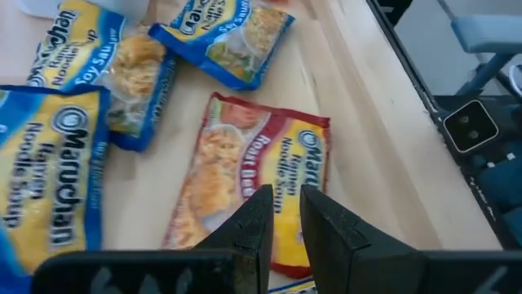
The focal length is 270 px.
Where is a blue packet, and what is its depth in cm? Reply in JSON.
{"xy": [95, 51], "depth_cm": 22.4}
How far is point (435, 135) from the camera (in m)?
0.293
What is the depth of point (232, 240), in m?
0.062
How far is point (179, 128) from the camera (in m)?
0.239
